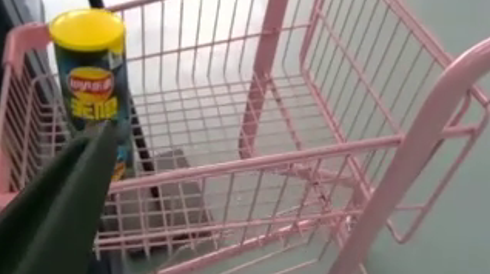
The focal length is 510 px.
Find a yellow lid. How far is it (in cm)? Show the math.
Position in the image: (83, 28)
Endpoints: (50, 30), (124, 30)
Apparent size = 124 − 50 = 74 px
Real size ≈ 6.6 cm
Distance from the camera = focal length × real size / apparent size = 510 × 6.6 / 74 = 45.5 cm
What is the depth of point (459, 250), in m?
1.249
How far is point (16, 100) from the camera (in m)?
0.581
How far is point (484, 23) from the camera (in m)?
2.018
